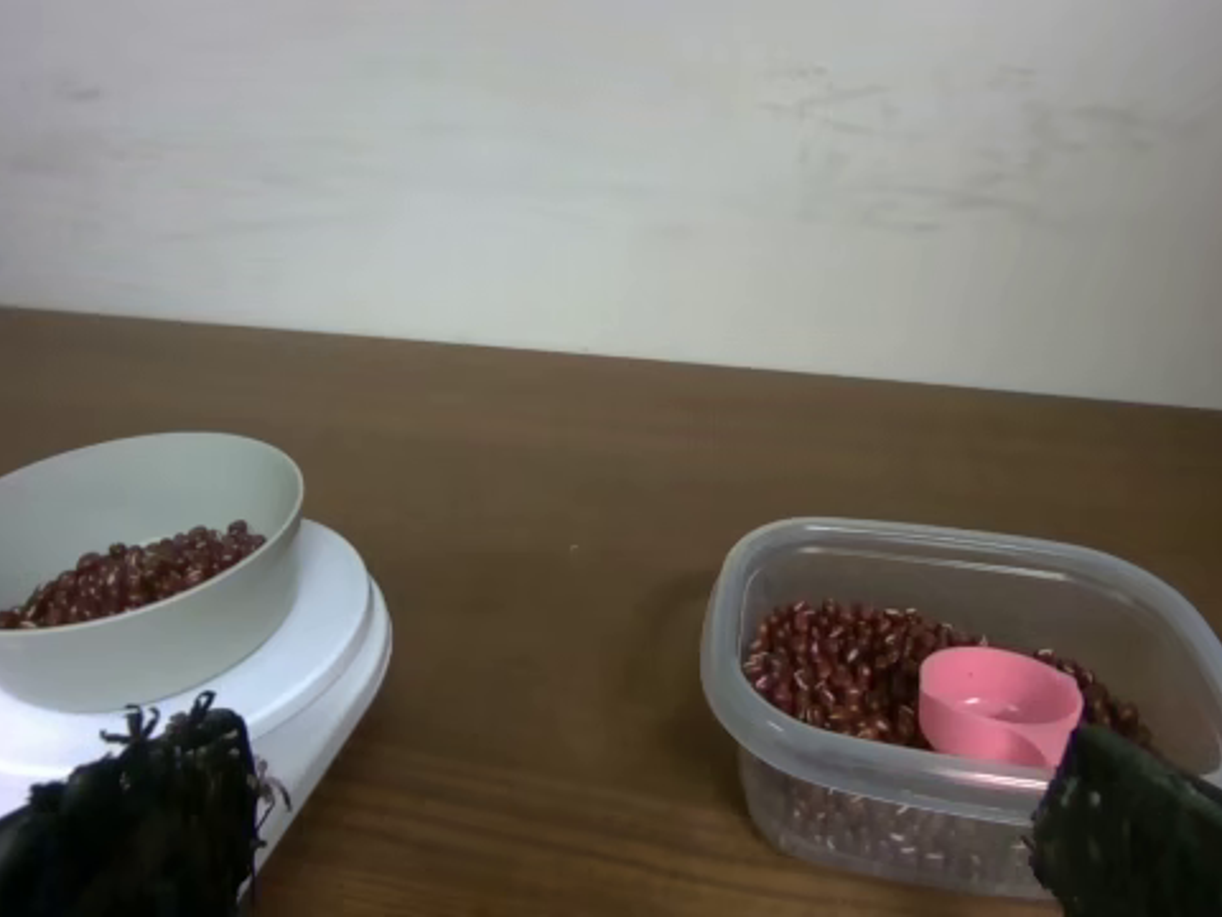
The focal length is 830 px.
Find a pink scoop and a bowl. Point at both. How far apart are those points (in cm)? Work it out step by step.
Pink scoop: pixel (1011, 734), depth ≈ 22.6 cm
Bowl: pixel (136, 487), depth ≈ 33.1 cm
Gap in the image plane ≈ 31.5 cm
Depth gap = 33.1 − 22.6 = 10.5 cm
Distance = √(gap in the image plane² + depth gap²) = √(31.5² + 10.5²) = 33.2 cm
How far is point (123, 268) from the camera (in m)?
0.67
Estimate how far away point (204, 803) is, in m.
0.09
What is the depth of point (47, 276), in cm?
68.0
